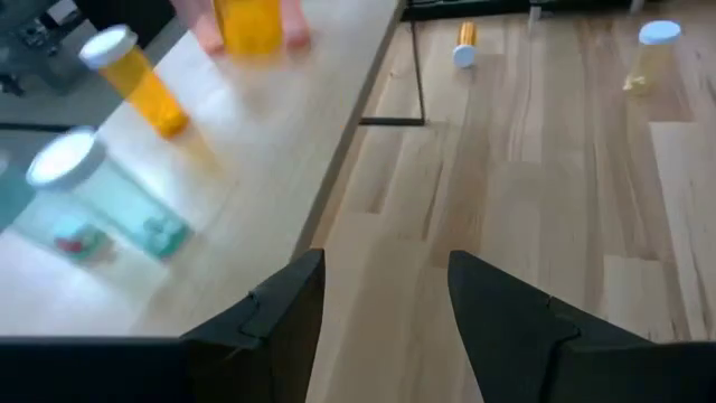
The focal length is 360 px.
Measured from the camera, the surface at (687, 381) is 1.5 inches away.
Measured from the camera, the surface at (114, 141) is 9.7 inches away.
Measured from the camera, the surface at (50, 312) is 6.7 inches away.
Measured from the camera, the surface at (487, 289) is 3.2 inches away.
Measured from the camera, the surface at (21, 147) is 94.7 inches away.
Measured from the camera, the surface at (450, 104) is 15.7 inches away.
